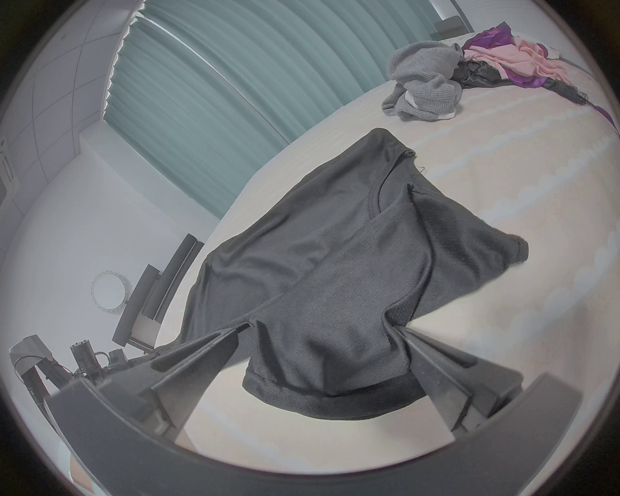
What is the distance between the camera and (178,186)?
1.972m

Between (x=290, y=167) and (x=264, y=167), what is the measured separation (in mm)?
768

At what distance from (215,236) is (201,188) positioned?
1783mm

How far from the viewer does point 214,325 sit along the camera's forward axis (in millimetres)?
237

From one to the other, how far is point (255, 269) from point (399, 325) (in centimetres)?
21.4

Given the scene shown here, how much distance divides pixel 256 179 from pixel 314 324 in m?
1.105

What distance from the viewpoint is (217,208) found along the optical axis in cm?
226.4

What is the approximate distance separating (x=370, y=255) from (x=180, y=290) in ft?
2.835

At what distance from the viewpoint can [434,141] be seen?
0.159 metres

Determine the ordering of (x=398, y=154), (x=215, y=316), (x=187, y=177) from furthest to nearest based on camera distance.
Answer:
1. (x=187, y=177)
2. (x=215, y=316)
3. (x=398, y=154)

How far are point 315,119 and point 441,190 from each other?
4.909 ft

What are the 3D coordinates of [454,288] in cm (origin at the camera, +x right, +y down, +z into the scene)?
(8.7, 2.4, 7.9)

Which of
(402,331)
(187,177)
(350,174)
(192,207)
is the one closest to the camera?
(402,331)

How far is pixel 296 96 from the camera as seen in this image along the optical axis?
1.059 meters

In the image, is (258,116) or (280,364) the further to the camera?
(258,116)

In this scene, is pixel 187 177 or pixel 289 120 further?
pixel 187 177

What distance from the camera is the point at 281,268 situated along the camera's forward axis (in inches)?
8.13

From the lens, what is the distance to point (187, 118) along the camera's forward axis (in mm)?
1212

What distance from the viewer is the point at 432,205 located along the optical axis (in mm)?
116

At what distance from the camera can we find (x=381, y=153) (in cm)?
18.9

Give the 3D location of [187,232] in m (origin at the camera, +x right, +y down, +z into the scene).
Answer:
(-1.699, -0.228, 2.003)

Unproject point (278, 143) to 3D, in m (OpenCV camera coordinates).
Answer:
(-0.290, -0.992, 1.418)
